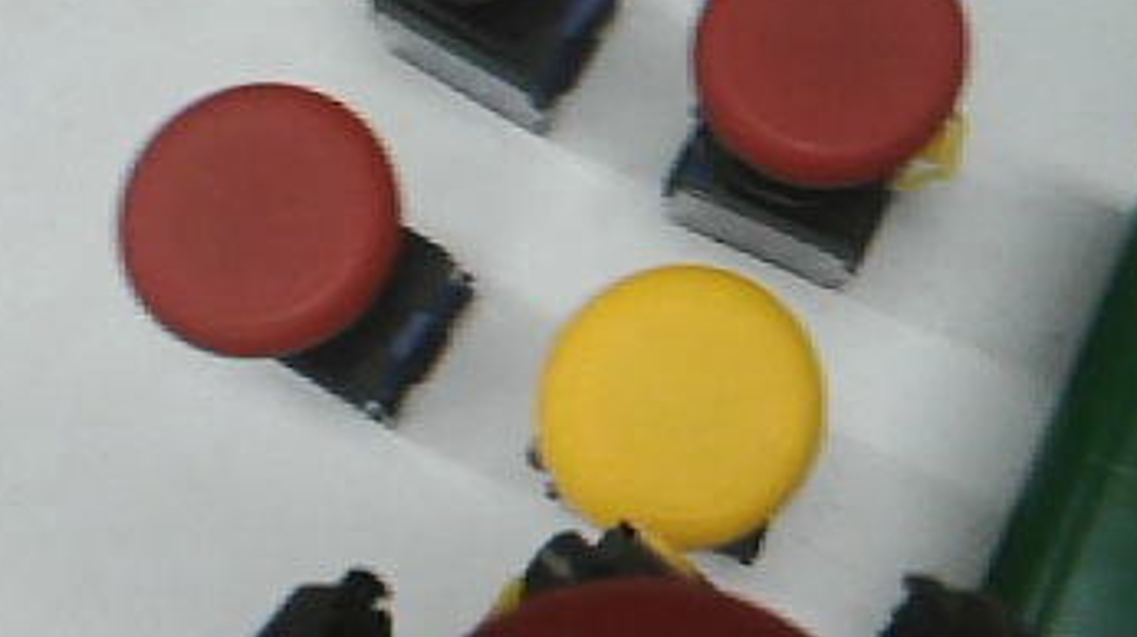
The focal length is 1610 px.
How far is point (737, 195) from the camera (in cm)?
26.4
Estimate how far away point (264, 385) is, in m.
0.291
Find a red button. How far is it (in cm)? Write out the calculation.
Pixel: (264, 195)
Edge pixels: (123, 221), (399, 221)
Size in the image = 399 − 123 = 276 px
Physical size ≈ 3.7 cm
Depth = focal length × physical size ÷ size in the image = 1610 × 3.7 ÷ 276 = 21.6 cm
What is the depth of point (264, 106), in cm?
22.2
